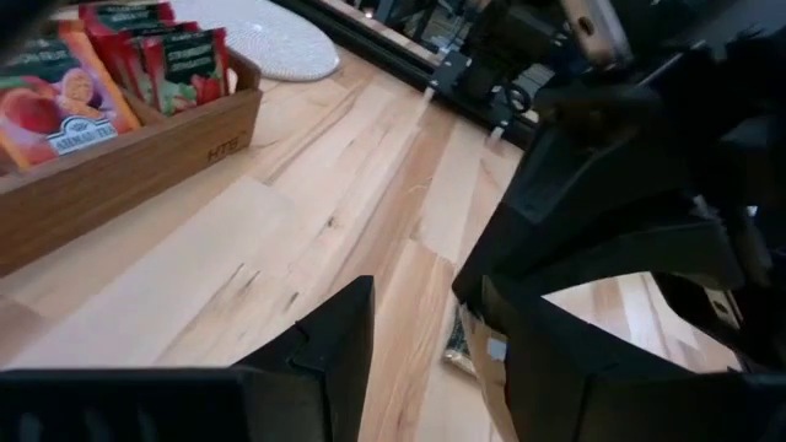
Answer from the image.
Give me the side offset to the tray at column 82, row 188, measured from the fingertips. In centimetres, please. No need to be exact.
left 16
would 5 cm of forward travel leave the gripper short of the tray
yes
